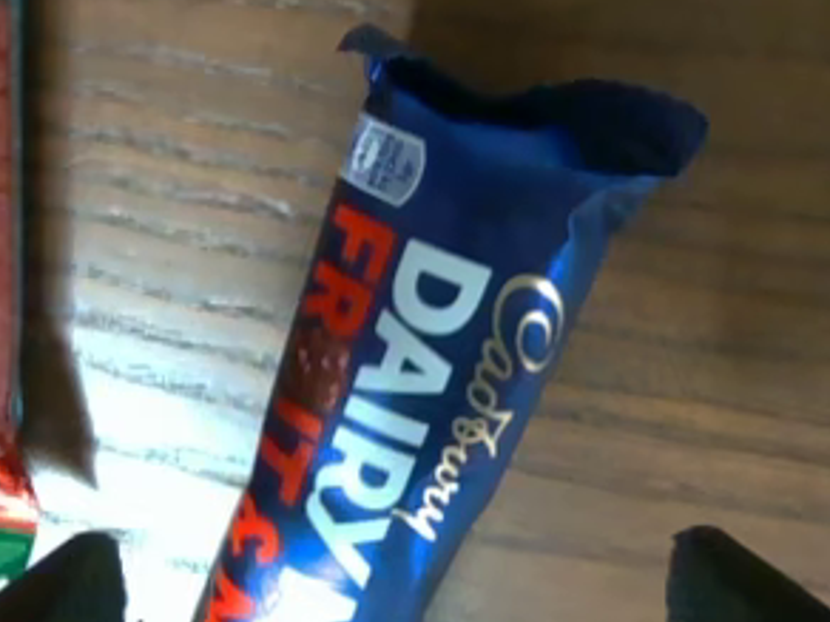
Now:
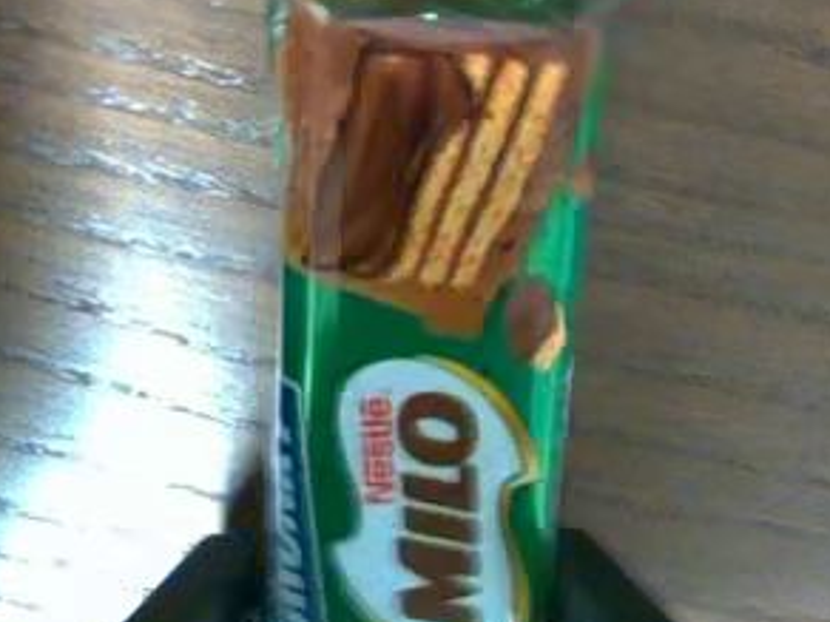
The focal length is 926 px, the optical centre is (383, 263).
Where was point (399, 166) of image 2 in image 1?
out of view
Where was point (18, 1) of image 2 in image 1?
out of view
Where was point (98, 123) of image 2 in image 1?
out of view
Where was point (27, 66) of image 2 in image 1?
out of view
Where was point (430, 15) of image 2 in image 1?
out of view
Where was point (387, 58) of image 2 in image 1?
out of view
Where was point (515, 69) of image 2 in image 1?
out of view
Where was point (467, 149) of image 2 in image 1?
out of view
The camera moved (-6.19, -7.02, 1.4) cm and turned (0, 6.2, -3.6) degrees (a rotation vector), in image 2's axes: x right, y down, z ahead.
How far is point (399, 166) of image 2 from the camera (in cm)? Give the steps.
Match in image 1: out of view, so can't triangulate
Depth by eye ≈ 6.8 cm
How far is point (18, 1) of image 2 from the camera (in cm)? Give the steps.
Match in image 1: out of view, so can't triangulate
Depth by eye ≈ 8.7 cm
